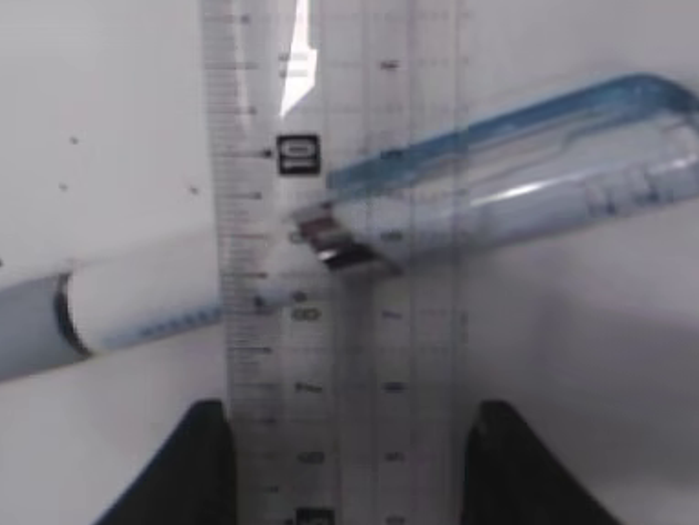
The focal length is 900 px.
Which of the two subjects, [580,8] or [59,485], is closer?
[580,8]

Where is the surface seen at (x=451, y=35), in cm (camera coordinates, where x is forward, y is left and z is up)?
(10.9, -1.2, 2.8)

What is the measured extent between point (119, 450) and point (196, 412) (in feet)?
0.070

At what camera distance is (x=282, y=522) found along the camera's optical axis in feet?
0.405

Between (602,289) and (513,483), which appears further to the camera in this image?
(602,289)

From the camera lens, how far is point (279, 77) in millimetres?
110

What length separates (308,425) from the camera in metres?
0.120

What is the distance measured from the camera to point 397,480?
0.401 ft

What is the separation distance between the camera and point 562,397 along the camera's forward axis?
120mm

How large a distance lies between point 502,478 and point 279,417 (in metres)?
0.035

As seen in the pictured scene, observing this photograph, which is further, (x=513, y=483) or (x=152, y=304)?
(x=152, y=304)

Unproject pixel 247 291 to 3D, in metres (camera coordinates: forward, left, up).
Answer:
(0.115, 0.013, -0.004)

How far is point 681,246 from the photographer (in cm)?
11.4

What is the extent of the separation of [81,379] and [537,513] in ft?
0.222

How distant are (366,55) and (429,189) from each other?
18 mm

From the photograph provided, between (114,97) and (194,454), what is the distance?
0.154ft

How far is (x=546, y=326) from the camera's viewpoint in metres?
0.118

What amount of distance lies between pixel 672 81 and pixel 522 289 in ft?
0.104

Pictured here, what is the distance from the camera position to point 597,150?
11.0 cm

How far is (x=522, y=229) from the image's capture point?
0.114m

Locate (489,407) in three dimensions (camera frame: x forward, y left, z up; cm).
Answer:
(11.5, -1.8, -1.8)
